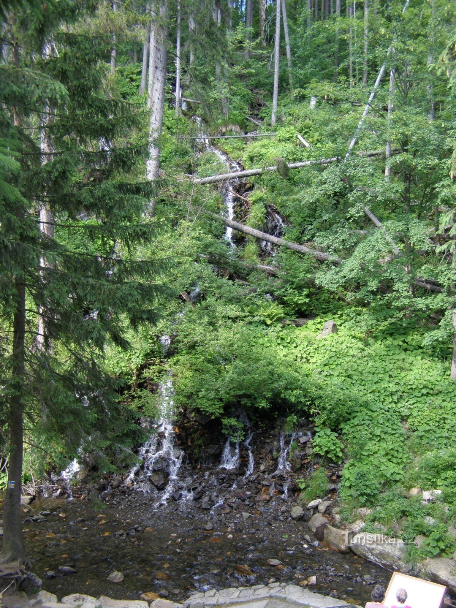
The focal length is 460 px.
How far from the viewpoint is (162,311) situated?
8.00m

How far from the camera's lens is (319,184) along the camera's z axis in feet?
43.3

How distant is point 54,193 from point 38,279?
1284mm

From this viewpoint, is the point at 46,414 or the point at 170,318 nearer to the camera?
the point at 46,414

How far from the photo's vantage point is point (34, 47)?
260 inches

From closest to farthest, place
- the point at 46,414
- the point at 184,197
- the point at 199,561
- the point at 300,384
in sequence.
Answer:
the point at 46,414 → the point at 199,561 → the point at 300,384 → the point at 184,197

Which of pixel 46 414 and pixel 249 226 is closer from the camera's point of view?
pixel 46 414

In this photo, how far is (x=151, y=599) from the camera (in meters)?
6.77

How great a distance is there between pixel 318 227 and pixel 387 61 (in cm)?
486

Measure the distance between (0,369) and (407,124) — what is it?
1070cm

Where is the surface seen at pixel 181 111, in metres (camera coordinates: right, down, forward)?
(-2.22, -9.17, 22.02)

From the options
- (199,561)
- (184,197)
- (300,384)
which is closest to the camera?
(199,561)

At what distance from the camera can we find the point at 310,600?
6.51 m

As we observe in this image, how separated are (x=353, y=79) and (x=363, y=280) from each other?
28.0ft

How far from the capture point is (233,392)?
10.5 m

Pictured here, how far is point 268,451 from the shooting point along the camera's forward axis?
1097cm

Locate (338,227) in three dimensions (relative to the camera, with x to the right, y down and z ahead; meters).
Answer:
(3.13, -2.17, 13.06)

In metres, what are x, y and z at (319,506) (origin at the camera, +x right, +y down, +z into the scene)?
(1.84, 4.09, 9.30)

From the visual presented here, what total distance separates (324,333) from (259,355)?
7.87 feet

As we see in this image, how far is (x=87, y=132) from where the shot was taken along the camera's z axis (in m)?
6.98

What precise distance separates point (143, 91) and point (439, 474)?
69.7 feet

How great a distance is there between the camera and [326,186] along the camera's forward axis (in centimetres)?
1278

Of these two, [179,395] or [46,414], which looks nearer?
[46,414]
